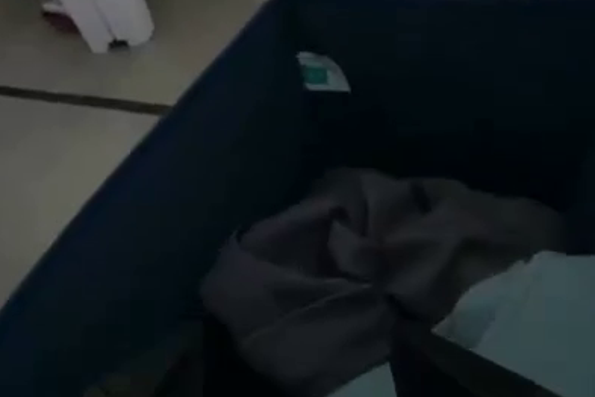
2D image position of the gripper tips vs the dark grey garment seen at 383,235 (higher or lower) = lower
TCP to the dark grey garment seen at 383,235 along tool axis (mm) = 203
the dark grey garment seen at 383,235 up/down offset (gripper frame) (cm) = 3.5 down
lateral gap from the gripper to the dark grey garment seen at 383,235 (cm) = 7.1 right
